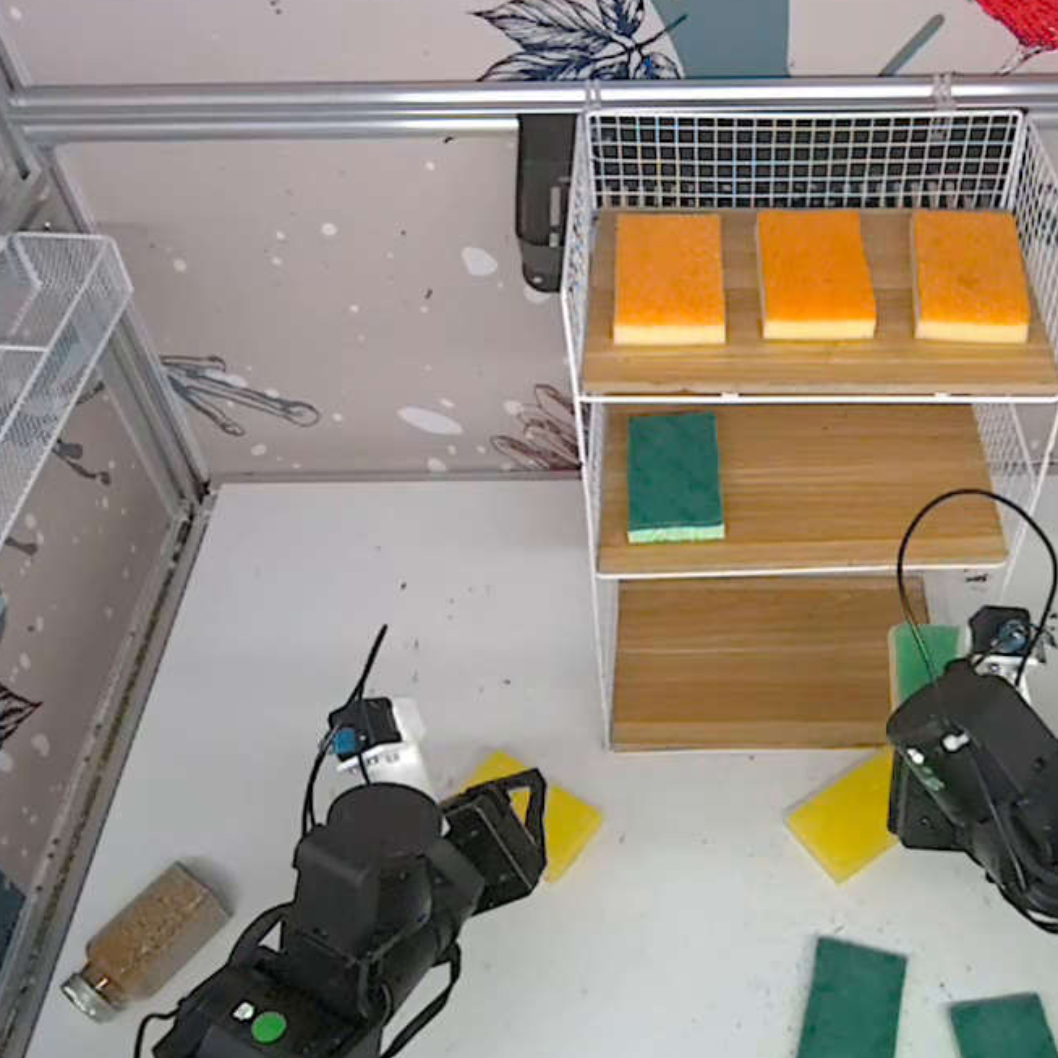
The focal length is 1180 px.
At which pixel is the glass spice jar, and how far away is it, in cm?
(167, 924), 87.8 cm
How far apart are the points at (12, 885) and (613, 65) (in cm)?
83.6
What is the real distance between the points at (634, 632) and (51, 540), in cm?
51.6
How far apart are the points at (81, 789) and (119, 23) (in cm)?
64.5
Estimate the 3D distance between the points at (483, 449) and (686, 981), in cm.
61.3
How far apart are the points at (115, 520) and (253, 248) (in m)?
0.310
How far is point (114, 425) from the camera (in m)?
1.173
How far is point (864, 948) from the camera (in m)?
0.900
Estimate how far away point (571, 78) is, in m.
0.965
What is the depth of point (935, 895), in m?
0.936
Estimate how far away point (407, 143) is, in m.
0.998
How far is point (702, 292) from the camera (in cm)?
73.7
